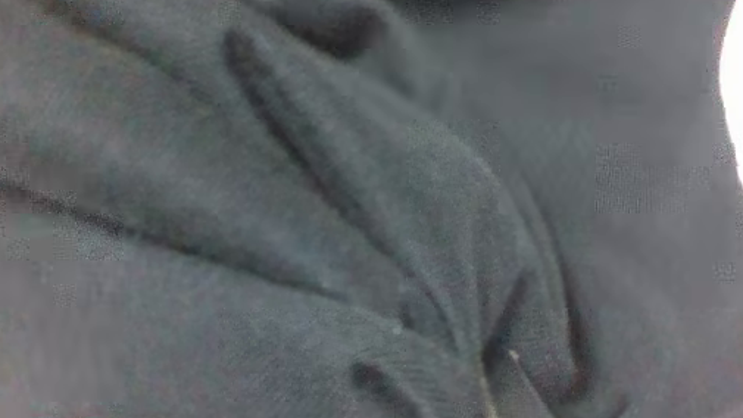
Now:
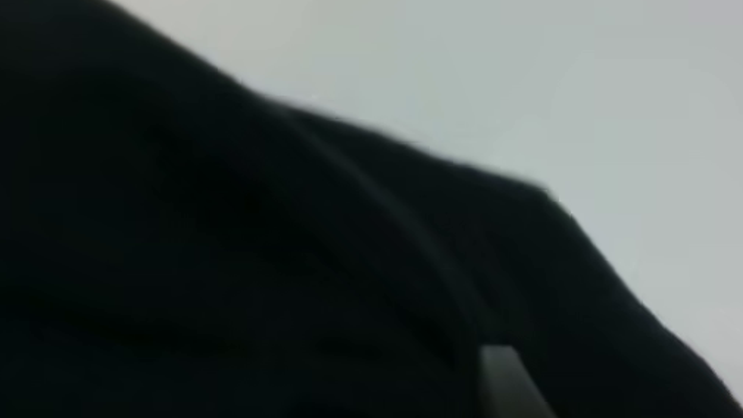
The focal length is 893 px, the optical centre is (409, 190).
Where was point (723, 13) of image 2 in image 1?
out of view
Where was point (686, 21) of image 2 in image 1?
out of view
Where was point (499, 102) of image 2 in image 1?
out of view
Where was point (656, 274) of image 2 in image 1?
out of view
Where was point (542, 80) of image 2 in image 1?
out of view
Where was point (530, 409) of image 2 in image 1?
on the gripper
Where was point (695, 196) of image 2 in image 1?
out of view
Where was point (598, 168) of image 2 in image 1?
out of view
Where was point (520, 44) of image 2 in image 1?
out of view
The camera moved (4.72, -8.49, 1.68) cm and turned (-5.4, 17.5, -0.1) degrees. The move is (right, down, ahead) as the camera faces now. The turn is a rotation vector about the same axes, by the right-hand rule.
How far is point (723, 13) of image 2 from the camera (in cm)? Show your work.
Match in image 1: out of view, so can't triangulate
Depth by eye ≈ 31.9 cm
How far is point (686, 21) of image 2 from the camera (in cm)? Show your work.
Match in image 1: out of view, so can't triangulate
Depth by eye ≈ 31.3 cm
